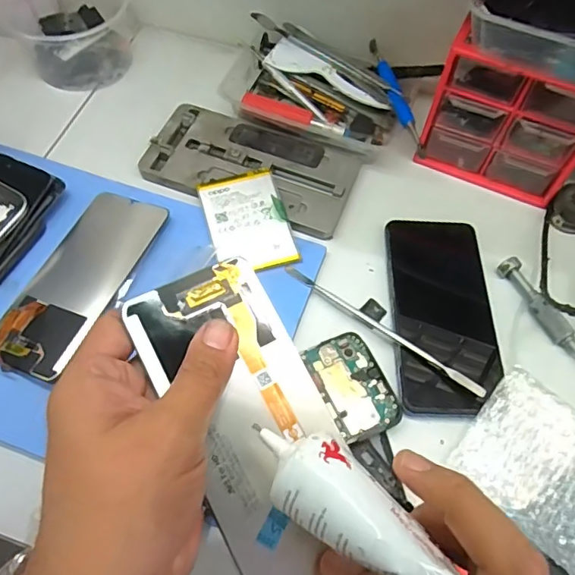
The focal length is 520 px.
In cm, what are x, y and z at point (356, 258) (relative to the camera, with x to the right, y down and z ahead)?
(5.7, -2.4, 42.9)

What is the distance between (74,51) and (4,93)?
0.079 meters

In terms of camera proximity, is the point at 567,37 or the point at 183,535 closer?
the point at 183,535

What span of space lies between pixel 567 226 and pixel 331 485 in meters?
0.356

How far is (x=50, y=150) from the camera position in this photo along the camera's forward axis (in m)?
0.470

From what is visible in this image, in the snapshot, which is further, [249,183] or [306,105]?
[306,105]

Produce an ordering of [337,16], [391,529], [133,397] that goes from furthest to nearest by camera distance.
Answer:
[337,16] → [133,397] → [391,529]

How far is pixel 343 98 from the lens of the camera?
49.1cm

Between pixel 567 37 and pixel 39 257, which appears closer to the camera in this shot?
pixel 567 37

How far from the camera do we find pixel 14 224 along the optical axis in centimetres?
39.5

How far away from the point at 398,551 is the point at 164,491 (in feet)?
0.281

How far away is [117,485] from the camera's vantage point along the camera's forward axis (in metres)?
0.191

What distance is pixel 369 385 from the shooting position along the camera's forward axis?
361 mm

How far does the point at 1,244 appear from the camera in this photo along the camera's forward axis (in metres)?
0.390

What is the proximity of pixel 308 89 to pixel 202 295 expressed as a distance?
312 millimetres

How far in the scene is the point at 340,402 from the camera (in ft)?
1.160

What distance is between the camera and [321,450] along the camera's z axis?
0.673 feet

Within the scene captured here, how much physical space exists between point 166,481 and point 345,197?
0.306 m

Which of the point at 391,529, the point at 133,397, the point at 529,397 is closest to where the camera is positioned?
the point at 391,529

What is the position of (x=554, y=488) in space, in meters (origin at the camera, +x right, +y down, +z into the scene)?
(0.168, 0.126, 0.330)

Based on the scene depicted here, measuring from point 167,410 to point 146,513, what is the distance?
3.8cm

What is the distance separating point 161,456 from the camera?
0.641ft

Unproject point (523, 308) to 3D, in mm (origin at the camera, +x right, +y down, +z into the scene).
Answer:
(183, 16, 406)
